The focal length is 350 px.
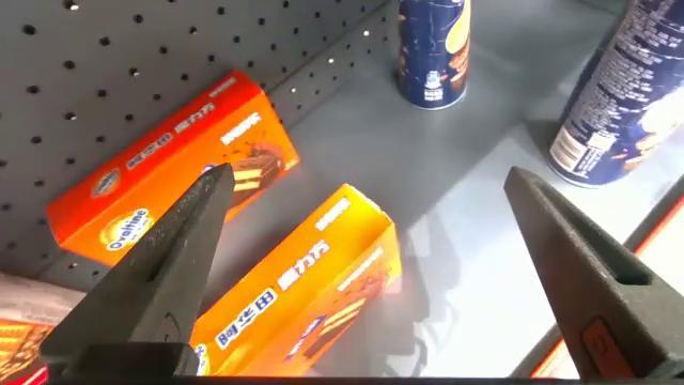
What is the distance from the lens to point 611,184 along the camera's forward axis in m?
0.284

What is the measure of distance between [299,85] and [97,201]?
0.194m

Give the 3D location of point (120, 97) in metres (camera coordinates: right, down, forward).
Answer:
(-0.151, -0.067, 0.234)

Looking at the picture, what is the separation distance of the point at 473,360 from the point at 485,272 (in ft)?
0.213

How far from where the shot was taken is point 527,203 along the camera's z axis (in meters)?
0.108

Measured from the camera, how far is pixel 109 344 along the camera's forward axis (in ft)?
0.204

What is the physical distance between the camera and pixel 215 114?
9.87 inches

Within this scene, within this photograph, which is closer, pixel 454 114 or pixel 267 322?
pixel 267 322

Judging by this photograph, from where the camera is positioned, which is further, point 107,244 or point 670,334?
point 107,244

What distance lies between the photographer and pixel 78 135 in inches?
9.12

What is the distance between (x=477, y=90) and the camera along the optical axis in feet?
1.140

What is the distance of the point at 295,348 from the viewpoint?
0.207 meters

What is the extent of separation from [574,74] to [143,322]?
41.1 centimetres

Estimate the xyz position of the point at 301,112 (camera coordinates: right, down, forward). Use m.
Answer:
(-0.041, -0.086, 0.355)

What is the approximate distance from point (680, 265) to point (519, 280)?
111 mm

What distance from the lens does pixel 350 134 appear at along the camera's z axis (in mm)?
343

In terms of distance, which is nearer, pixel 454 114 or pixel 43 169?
pixel 43 169

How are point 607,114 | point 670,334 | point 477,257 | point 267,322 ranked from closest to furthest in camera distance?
point 670,334, point 267,322, point 607,114, point 477,257

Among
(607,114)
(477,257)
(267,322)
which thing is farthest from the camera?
(477,257)

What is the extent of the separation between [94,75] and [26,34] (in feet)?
0.120

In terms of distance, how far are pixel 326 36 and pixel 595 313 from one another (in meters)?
0.305

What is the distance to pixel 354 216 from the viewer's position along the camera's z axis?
0.198 m

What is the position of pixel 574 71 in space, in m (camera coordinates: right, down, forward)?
(0.232, -0.125, 0.343)
